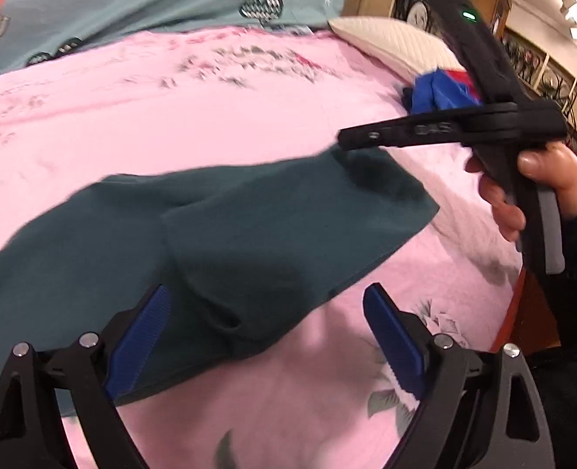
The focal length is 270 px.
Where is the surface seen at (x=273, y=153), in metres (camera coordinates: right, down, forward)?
(-0.015, -0.085, 0.274)

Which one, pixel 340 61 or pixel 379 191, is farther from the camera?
pixel 340 61

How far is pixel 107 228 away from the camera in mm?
163

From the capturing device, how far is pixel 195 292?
0.15 metres

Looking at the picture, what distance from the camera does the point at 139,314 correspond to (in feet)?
0.27

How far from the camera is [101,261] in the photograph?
0.15 meters

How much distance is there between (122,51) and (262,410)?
604mm

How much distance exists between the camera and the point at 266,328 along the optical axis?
152 millimetres

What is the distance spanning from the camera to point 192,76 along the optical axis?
35.4 centimetres

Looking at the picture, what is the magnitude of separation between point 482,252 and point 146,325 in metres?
0.30

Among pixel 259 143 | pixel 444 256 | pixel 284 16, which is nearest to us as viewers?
pixel 444 256

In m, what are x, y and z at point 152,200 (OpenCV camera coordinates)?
(-0.104, -0.025, 0.187)

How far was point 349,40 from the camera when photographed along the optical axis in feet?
2.28

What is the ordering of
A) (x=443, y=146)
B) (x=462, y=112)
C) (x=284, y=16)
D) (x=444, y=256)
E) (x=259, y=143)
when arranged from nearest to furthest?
1. (x=462, y=112)
2. (x=444, y=256)
3. (x=259, y=143)
4. (x=443, y=146)
5. (x=284, y=16)

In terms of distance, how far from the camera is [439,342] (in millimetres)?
72

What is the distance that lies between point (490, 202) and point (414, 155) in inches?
7.99

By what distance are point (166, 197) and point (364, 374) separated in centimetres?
18.7

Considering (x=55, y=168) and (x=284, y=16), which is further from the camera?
(x=284, y=16)

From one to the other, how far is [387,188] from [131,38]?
566 mm

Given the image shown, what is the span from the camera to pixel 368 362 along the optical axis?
0.495ft

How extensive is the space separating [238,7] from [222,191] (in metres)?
0.66

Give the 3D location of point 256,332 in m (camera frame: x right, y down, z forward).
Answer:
(-0.017, 0.057, 0.148)

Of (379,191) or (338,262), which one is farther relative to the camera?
(379,191)
